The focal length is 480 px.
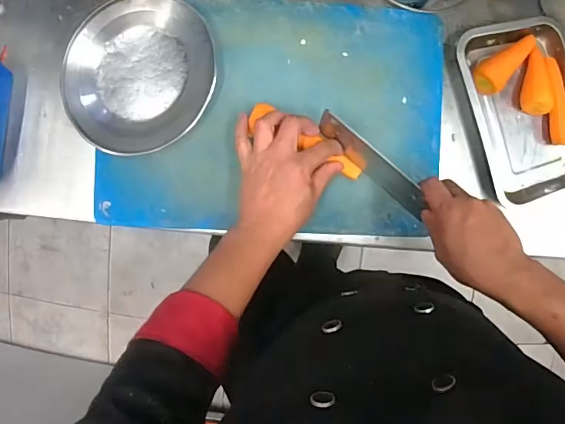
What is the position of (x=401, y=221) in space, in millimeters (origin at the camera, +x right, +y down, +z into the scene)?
(153, 13, 595)

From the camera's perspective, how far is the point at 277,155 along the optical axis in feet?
1.673

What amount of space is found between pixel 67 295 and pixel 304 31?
1289mm

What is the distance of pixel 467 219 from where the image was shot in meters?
0.435

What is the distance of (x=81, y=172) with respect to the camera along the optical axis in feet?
1.992

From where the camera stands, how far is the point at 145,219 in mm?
588

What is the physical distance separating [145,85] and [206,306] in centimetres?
30.0

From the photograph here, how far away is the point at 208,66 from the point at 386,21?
9.43 inches

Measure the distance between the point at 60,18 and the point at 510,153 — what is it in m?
0.665

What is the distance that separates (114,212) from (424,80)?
1.432 ft

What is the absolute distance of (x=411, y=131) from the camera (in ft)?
1.926

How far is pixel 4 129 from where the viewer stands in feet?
1.891

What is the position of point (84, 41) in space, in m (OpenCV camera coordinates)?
(-0.259, -0.215, 0.542)

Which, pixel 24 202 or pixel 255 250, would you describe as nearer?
pixel 255 250

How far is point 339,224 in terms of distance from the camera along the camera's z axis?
1.973ft

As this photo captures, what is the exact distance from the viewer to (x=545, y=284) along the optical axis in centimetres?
38.7

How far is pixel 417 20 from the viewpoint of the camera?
22.72 inches

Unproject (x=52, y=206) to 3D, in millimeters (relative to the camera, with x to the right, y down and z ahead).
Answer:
(-321, -6, 604)

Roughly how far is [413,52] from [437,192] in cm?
22.2
